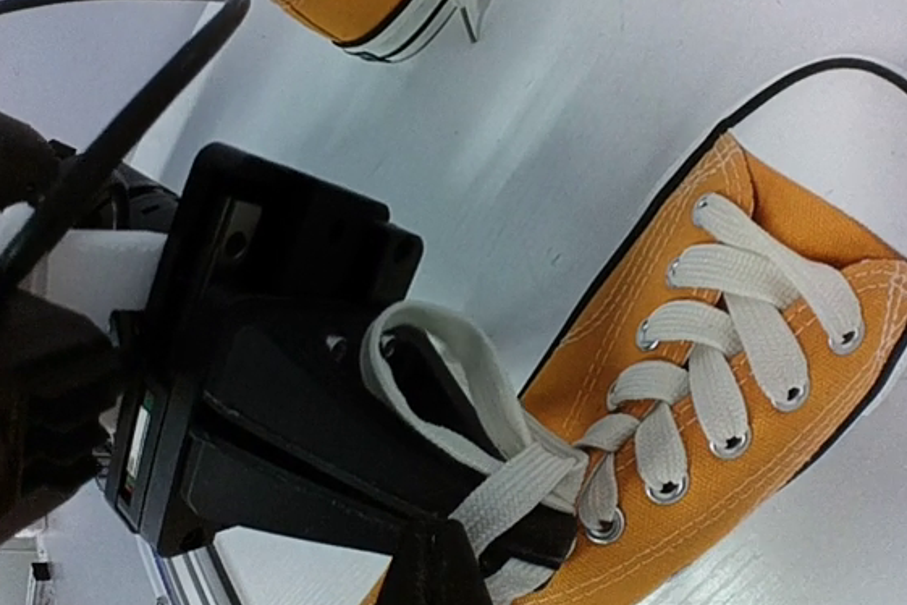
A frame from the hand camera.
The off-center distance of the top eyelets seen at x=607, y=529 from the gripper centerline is 3.6 centimeters to the right.
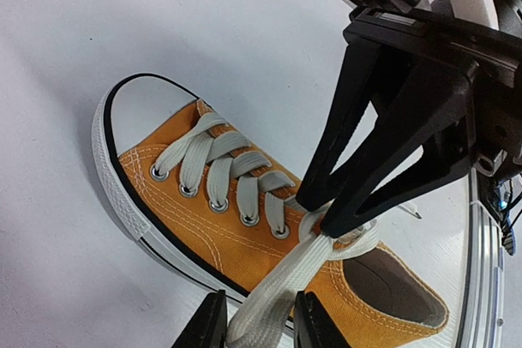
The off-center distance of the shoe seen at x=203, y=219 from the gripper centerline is 3.1 centimeters to the left.
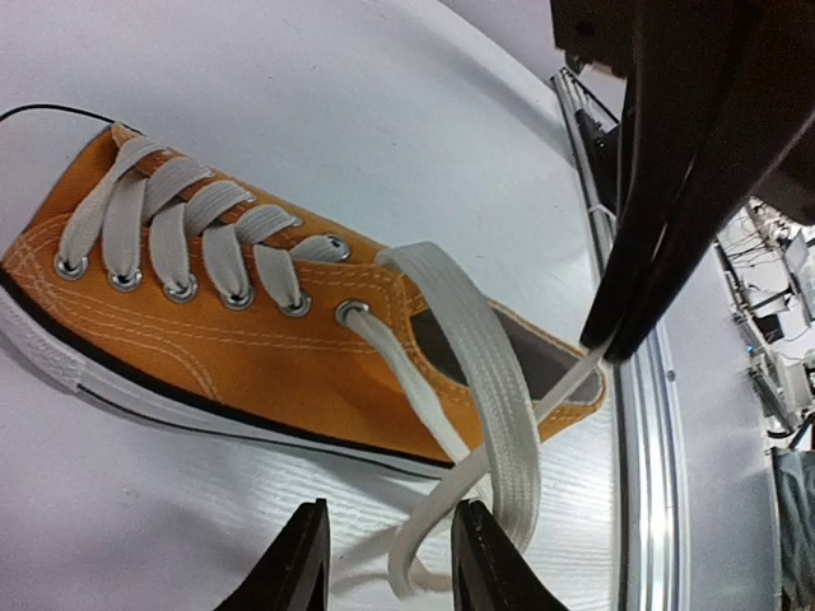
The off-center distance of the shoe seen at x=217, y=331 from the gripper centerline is 5.2 centimeters to the left.
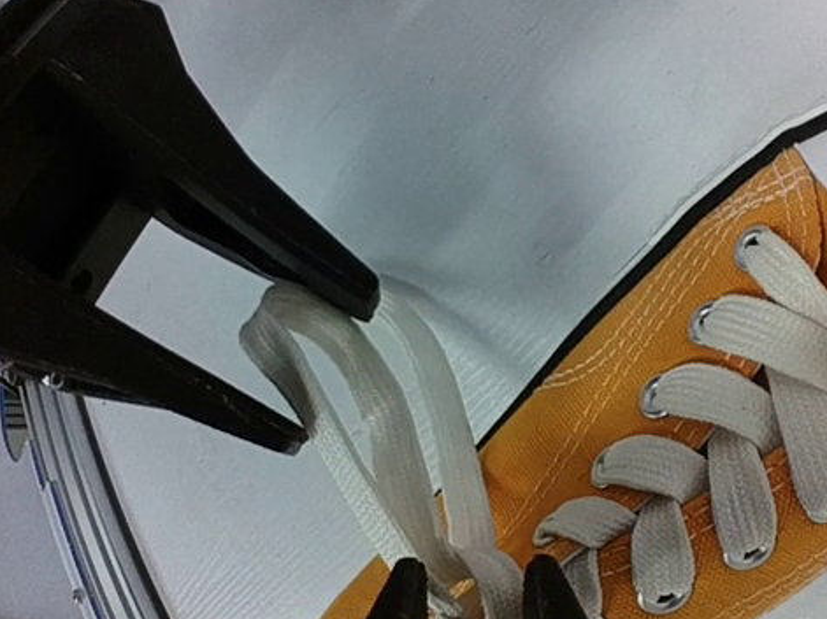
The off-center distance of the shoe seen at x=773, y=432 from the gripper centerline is 4.9 centimeters to the right.
